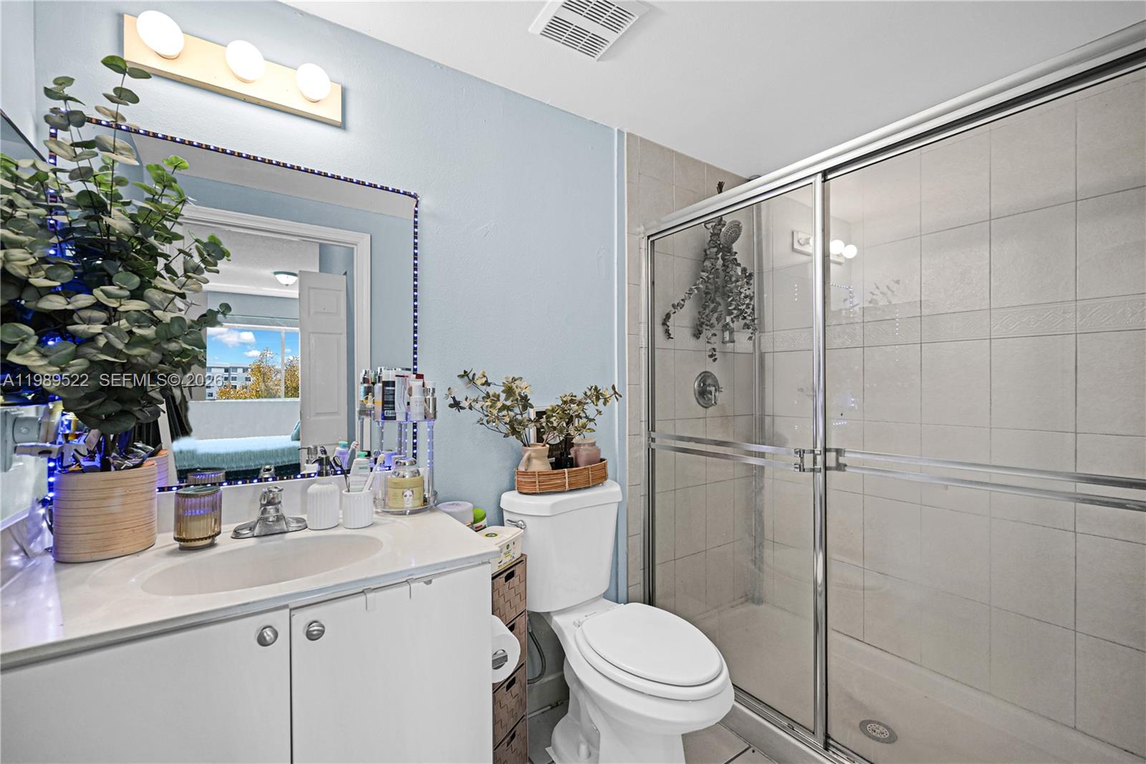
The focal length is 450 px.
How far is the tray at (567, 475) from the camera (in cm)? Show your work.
Edges: (514, 483), (608, 472)
Physical size ≈ 34.9 cm
Size in the image = sqrt((608 - 514)^2 + (483 - 472)^2) = 95 px
Distance from the camera = focal length * physical size / size in the image = 450 * 34.9 / 95 = 165.3 cm
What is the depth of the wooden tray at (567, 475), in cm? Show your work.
Edges: (515, 483), (608, 472)
Physical size ≈ 34.9 cm
Size in the image = sqrt((608 - 515)^2 + (483 - 472)^2) = 94 px
Distance from the camera = focal length * physical size / size in the image = 450 * 34.9 / 94 = 167.1 cm
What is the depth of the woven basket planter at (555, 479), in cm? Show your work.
Edges: (514, 483), (607, 473)
Physical size ≈ 34.8 cm
Size in the image = sqrt((607 - 514)^2 + (483 - 473)^2) = 94 px
Distance from the camera = focal length * physical size / size in the image = 450 * 34.8 / 94 = 166.6 cm
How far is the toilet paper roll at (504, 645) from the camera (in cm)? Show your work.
Edges: (495, 615), (496, 684)
Physical size ≈ 16.9 cm
Size in the image = sqrt((496 - 495)^2 + (684 - 615)^2) = 69 px
Distance from the camera = focal length * physical size / size in the image = 450 * 16.9 / 69 = 110.2 cm
